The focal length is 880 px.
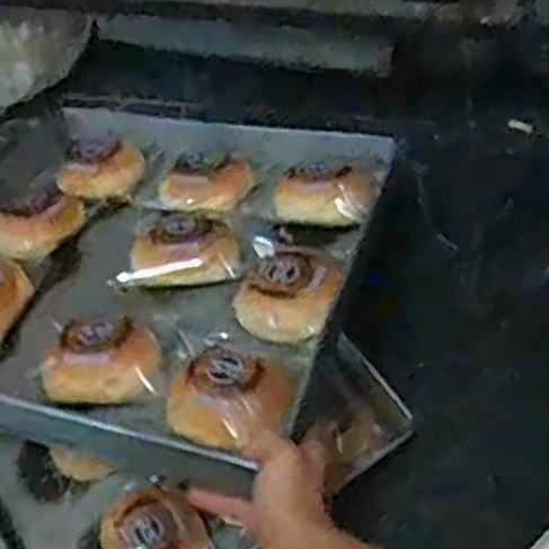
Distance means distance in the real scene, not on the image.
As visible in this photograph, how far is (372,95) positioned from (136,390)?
692 millimetres

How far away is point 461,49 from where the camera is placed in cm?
117.6

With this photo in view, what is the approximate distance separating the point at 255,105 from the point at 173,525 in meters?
0.79

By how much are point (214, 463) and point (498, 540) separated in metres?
0.43

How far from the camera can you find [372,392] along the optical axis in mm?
954

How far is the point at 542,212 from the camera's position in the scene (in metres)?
1.31

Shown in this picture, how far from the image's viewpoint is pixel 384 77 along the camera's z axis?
1232mm

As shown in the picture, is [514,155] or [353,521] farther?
[514,155]

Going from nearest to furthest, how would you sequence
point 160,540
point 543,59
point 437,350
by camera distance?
1. point 160,540
2. point 437,350
3. point 543,59

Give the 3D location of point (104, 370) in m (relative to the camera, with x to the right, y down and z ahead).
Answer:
(-0.140, 0.078, 0.730)

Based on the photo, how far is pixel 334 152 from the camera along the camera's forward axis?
3.046ft

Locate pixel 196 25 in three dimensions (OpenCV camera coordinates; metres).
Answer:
(-0.109, -0.350, 1.220)

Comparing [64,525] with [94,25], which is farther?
[94,25]

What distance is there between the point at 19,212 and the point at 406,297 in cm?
42.6

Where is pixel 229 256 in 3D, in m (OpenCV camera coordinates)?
(-0.043, -0.017, 0.842)

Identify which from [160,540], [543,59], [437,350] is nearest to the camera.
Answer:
[160,540]

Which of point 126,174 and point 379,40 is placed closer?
point 126,174

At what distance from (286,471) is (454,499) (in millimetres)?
396

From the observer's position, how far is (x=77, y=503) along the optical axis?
950 mm

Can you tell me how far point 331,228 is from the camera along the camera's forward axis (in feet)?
2.89

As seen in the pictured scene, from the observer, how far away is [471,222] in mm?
1179

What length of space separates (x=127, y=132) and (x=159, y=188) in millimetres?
124

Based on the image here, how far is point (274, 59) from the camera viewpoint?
1261 mm
